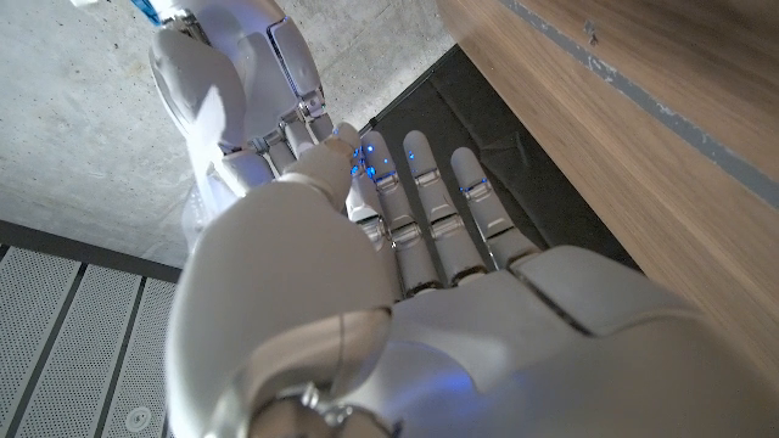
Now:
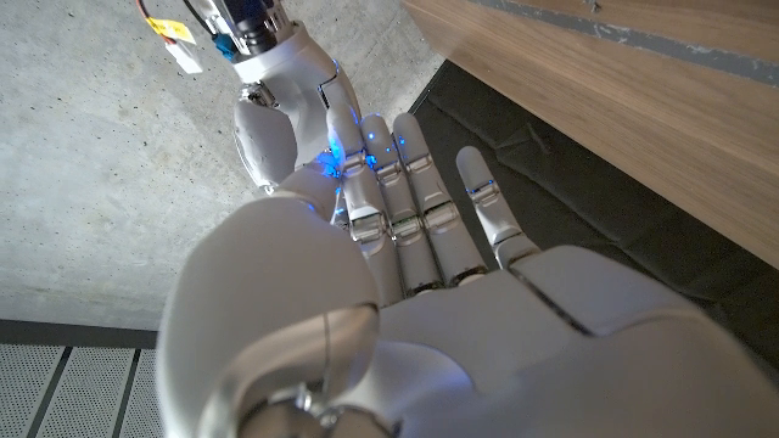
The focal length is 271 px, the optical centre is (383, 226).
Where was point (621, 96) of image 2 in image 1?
[597, 132]
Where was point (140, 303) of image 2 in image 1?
[92, 217]
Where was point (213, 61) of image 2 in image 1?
out of view
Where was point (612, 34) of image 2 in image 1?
[602, 71]
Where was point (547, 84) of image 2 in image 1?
[539, 99]
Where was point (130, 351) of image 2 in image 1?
[75, 264]
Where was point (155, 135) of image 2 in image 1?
[128, 39]
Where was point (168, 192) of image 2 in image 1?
[137, 107]
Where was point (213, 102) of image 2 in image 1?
hidden
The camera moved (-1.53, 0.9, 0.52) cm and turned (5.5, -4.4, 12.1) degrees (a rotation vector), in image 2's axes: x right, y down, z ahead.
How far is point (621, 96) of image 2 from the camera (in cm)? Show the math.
Match in image 1: (597, 132)
Lens distortion: small, but non-square pixels can throw off triangulation
Estimated depth ≈ 29.8 cm
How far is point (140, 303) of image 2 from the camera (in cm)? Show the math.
Match in image 1: (92, 217)
Lens distortion: small
With the camera's turn undone = (92, 217) rotated by (-5.5, 4.4, -12.1) degrees = (137, 298)
Parallax in y = 298 - 303 = -5 px, too small to triangulate
Estimated depth ≈ 109.2 cm
